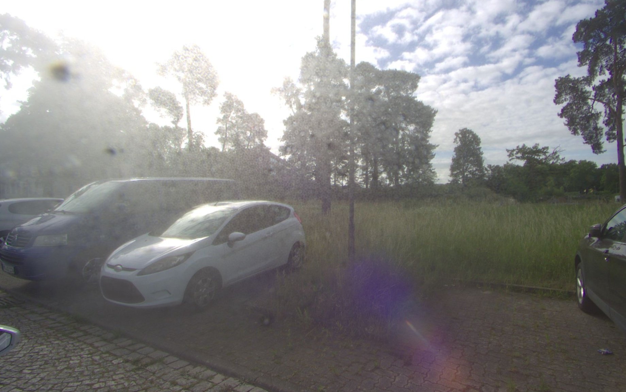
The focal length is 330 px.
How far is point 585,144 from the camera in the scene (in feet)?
122

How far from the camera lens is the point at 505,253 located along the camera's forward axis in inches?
249

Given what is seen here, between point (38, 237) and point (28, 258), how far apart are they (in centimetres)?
35

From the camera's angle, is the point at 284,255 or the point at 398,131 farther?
the point at 398,131

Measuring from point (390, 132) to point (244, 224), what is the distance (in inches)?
1884

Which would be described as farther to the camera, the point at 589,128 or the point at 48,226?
the point at 589,128

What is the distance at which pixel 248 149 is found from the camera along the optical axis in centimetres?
6283

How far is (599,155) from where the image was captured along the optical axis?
120 feet

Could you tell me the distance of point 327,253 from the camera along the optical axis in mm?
5216

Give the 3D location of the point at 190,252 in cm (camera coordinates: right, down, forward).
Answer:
(-168, 75, 460)

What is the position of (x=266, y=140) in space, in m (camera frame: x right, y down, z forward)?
(-8.84, -10.01, 63.22)

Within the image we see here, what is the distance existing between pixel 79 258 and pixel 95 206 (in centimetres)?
98

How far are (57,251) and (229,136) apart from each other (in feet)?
219

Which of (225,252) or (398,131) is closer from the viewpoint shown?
(225,252)

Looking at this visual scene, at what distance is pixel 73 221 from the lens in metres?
5.59

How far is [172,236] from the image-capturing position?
16.8ft

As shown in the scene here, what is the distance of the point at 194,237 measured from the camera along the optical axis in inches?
194

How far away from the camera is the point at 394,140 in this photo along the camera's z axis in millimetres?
50826

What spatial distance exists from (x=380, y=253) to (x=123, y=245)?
154 inches

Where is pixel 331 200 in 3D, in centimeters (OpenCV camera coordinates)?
(99, 23, 1802)

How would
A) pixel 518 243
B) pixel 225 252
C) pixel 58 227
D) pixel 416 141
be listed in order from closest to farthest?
pixel 225 252
pixel 58 227
pixel 518 243
pixel 416 141

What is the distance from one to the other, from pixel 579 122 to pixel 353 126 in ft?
147

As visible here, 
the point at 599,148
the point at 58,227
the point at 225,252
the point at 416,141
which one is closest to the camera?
the point at 225,252
